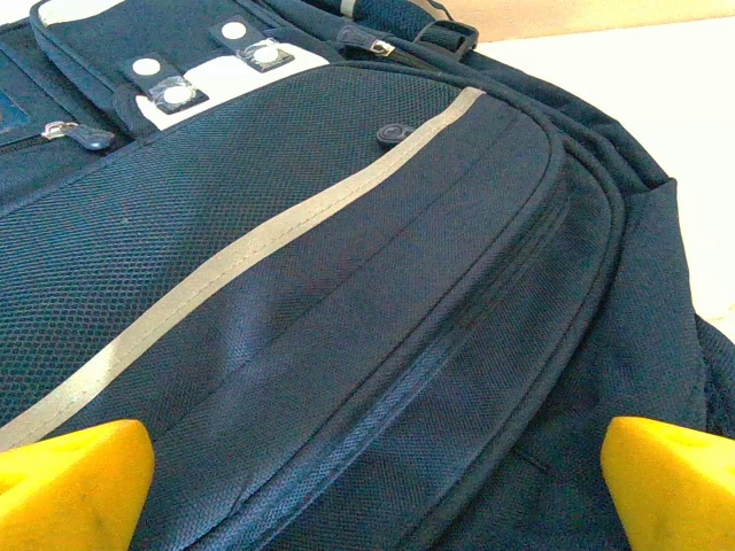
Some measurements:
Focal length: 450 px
<question>Tell me if the surface at (575, 111) is nearer to the camera than 40 centimetres.
Options: Yes | No</question>
<answer>Yes</answer>
<question>Let me know the depth of the surface at (442, 162).
Options: 17 centimetres | 25 centimetres</question>
<answer>17 centimetres</answer>
<question>Between the surface at (20, 324) and the surface at (236, 186), which is further from where the shot was taken?
Options: the surface at (236, 186) | the surface at (20, 324)</question>
<answer>the surface at (236, 186)</answer>
<question>I want to know how far the surface at (291, 157) is from the camera.
Options: 27 centimetres | 18 centimetres</question>
<answer>18 centimetres</answer>
<question>what is distance of the surface at (431, 255) to the camera
Options: 14 centimetres | 29 centimetres</question>
<answer>14 centimetres</answer>
<question>What's the as-the-crow-flies distance from the surface at (291, 157) to the surface at (20, 324)?
Options: 11 centimetres | 6 centimetres</question>
<answer>11 centimetres</answer>
<question>How far into the scene is the surface at (224, 215), counting from the camera?
Options: 8 centimetres | 16 centimetres</question>
<answer>16 centimetres</answer>
